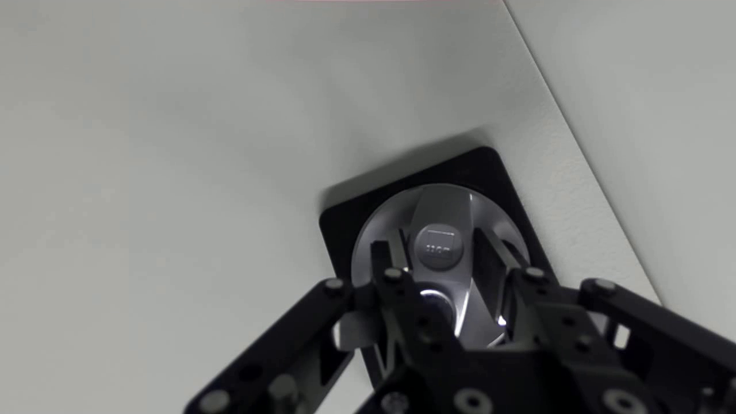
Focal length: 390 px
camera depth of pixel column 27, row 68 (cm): 23.1
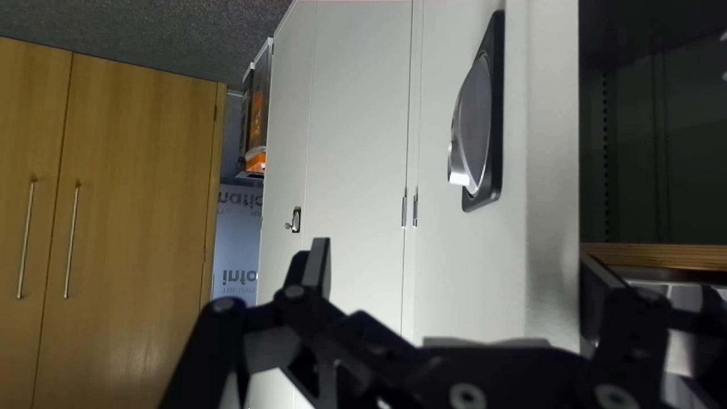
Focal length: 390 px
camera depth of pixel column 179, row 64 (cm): 254.2
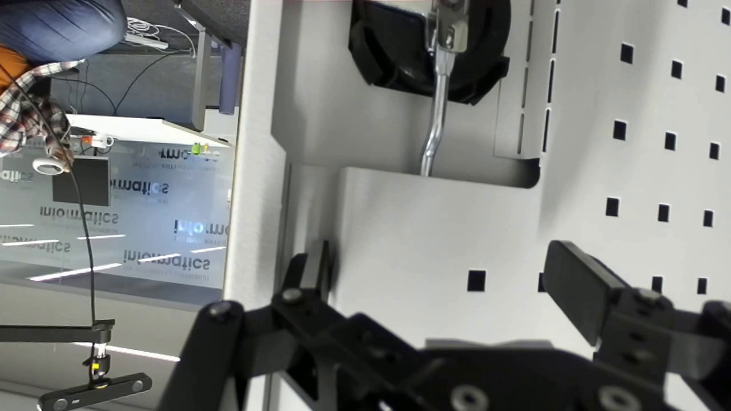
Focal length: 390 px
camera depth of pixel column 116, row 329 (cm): 310.0
